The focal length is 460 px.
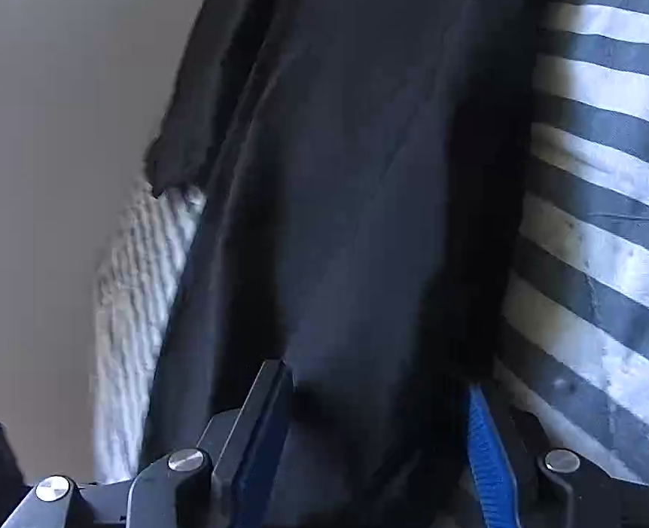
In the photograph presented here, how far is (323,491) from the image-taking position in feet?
0.41

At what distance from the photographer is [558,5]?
0.414ft

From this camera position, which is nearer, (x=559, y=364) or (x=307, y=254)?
(x=559, y=364)

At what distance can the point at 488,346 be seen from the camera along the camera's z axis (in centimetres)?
11.9

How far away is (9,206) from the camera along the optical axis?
1.825ft

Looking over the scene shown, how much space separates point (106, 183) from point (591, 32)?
646mm

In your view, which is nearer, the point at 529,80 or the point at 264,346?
the point at 529,80

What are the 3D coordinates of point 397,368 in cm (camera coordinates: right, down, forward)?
(1.8, 2.7, 11.6)

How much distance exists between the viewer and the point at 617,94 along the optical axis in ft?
0.34

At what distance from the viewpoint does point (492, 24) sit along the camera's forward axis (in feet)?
0.40

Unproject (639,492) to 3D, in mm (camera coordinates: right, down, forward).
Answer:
(58, 44, 64)

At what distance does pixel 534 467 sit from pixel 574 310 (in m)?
0.05

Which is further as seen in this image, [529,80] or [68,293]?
[68,293]

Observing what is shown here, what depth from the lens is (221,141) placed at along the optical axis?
0.32 m

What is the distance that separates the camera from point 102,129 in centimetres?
57.9

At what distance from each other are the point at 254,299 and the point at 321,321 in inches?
2.40

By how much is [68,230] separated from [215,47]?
429 millimetres
